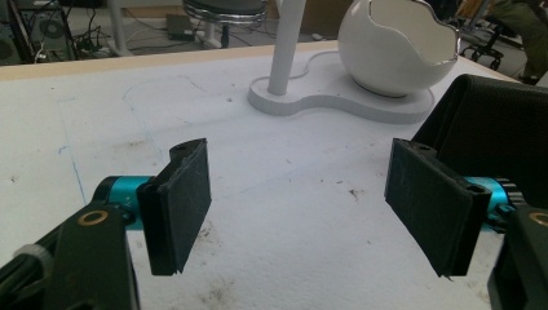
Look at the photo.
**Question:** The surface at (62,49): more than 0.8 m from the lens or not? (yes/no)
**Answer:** Yes

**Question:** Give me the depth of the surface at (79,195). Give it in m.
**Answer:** Roughly 0.179 m

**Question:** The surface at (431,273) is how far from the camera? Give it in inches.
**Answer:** Roughly 7.1 in

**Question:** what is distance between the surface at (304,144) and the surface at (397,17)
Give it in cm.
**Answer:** Roughly 21.4 cm

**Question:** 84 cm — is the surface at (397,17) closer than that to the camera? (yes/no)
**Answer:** Yes

